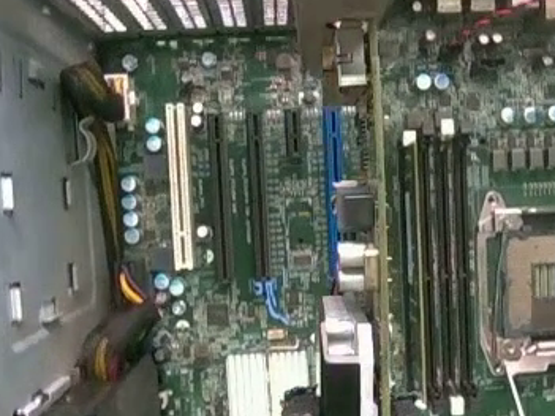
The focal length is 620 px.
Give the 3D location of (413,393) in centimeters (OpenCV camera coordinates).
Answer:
(7.5, 10.2, 33.6)

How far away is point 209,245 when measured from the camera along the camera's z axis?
33.9cm

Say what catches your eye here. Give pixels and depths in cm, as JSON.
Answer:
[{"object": "motherboard", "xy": [239, 363], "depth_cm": 33.7}, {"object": "bare processor socket", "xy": [547, 276], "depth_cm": 33.9}]

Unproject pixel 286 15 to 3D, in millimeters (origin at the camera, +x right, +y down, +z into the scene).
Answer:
(5, -95, 310)

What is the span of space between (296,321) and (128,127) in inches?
5.41

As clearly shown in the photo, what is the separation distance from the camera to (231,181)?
0.339 m

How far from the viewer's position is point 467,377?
0.337 m

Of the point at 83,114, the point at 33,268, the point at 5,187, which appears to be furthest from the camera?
the point at 83,114

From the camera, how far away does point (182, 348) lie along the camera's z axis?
34.1 centimetres

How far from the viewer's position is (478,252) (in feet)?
1.108

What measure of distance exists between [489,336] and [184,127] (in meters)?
0.201

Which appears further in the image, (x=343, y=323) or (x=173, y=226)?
(x=173, y=226)

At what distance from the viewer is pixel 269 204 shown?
1.112 feet

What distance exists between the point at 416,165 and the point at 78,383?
185mm

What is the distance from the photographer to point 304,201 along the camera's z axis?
339 mm

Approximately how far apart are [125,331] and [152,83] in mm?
137

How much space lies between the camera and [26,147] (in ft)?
0.789

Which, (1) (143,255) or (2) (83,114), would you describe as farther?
(1) (143,255)
